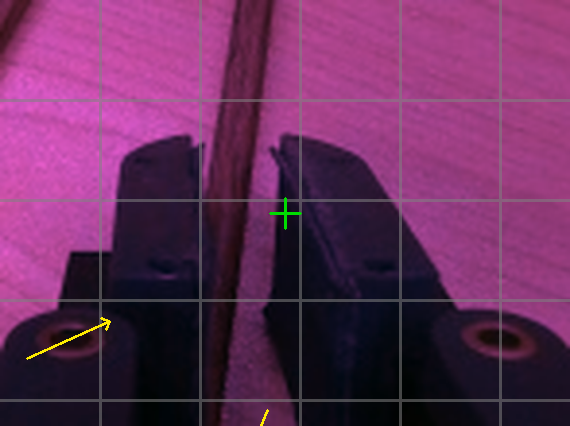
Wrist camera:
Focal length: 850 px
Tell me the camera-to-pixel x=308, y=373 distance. about 3.2 in
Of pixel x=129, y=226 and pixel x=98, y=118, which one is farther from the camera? pixel x=98, y=118
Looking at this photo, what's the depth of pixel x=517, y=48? about 5.1 in
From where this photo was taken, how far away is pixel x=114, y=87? about 4.8 in
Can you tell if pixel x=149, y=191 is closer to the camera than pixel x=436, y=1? yes
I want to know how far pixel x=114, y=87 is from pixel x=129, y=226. about 1.9 in
